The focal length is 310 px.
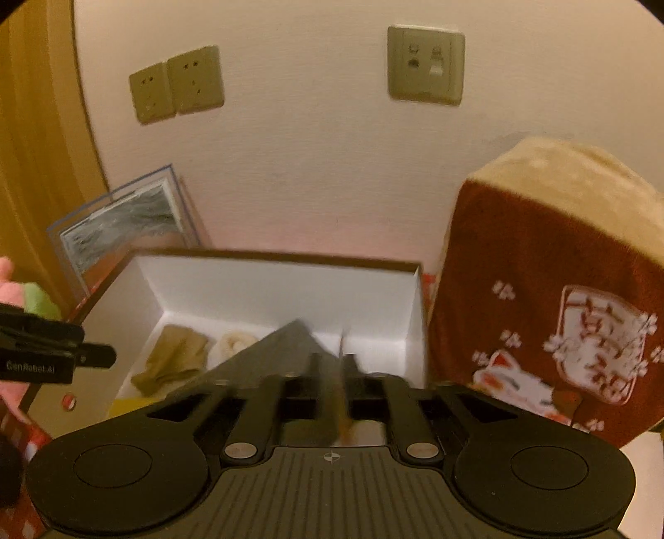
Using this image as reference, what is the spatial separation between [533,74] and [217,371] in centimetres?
47.8

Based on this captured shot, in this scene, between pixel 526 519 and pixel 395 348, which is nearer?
pixel 526 519

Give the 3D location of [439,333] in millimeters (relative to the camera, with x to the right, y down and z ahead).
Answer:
(93, 40, 256)

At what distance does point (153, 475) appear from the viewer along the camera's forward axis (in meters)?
0.043

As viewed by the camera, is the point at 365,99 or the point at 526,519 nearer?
the point at 526,519

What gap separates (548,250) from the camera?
0.150 meters

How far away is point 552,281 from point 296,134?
0.330 meters

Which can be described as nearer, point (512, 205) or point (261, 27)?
point (512, 205)

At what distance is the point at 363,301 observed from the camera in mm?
314

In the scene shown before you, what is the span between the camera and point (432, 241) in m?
0.415

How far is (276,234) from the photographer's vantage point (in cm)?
46.9

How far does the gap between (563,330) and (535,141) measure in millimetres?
188

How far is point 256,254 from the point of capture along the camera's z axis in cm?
30.6

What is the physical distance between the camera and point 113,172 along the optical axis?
0.445m

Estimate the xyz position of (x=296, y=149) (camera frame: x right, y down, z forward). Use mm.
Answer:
(-44, -177, 371)

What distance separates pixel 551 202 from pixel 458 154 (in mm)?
220

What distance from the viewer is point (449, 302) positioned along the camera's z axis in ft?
0.758
